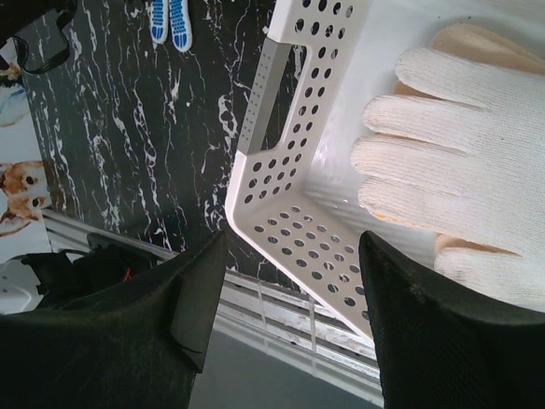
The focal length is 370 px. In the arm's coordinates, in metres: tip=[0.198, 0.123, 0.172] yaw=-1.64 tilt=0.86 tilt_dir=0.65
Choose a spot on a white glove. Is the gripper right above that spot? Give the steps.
White glove: at (502, 175)
Where the gripper would land: (410, 179)
Offset right in the image: about 0.054 m
Offset up in the image: about 0.011 m
Image right, in the arm's axes = (cos(yaw), sin(yaw)) = (cos(-1.64), sin(-1.64)) = (-0.069, -0.998)
Image up, in the arm's axes = (-sin(yaw), cos(yaw)) = (0.998, -0.069)
Move = offset right * image right + offset up * image up = 0.054 * (-0.069, -0.998) + 0.011 * (0.998, -0.069) = (0.007, -0.055) m
Target = tip + move = (0.198, 0.123) + (0.007, -0.055) = (0.205, 0.068) m
Length of the move = sqrt(0.007^2 + (-0.055)^2) = 0.055 m
Lined up (within 0.02 m)? 0.055 >= 0.02, so no
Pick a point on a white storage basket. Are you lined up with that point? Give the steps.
White storage basket: at (357, 12)
Where the gripper would land: (410, 179)
Offset right in the image: about -0.051 m
Offset up in the image: about 0.112 m
Image right, in the arm's axes = (cos(yaw), sin(yaw)) = (cos(-1.64), sin(-1.64)) = (-0.069, -0.998)
Image up, in the arm's axes = (-sin(yaw), cos(yaw)) = (0.998, -0.069)
Move = offset right * image right + offset up * image up = -0.051 * (-0.069, -0.998) + 0.112 * (0.998, -0.069) = (0.115, 0.043) m
Target = tip + move = (0.198, 0.123) + (0.115, 0.043) = (0.313, 0.166) m
Length of the move = sqrt(0.115^2 + 0.043^2) = 0.123 m
Lined up (within 0.02 m)? 0.123 >= 0.02, so no
